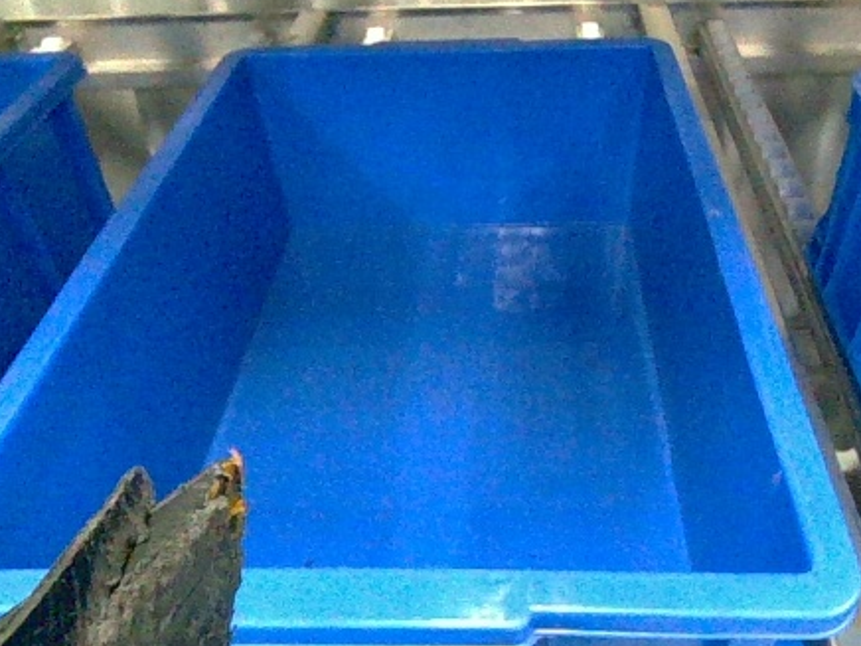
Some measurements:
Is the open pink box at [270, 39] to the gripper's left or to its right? Open pink box not visible.
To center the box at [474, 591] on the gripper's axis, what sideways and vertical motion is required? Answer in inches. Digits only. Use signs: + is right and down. (-0.9, 5.8)
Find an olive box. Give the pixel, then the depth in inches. No olive box in this image.
